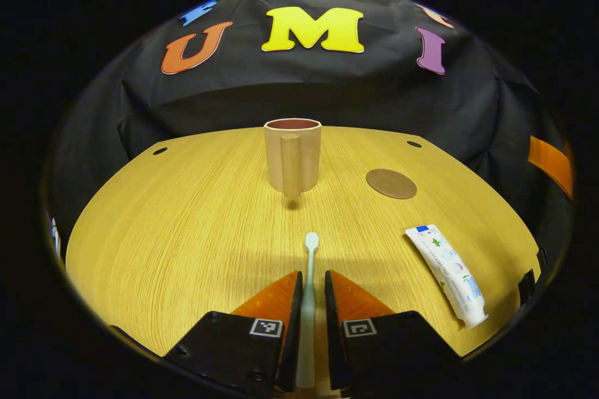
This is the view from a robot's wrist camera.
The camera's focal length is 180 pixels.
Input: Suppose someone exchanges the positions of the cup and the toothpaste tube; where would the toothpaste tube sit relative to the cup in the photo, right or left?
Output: Left
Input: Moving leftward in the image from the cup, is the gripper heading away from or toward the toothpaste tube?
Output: Away from
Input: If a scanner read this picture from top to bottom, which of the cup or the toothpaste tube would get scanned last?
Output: The toothpaste tube
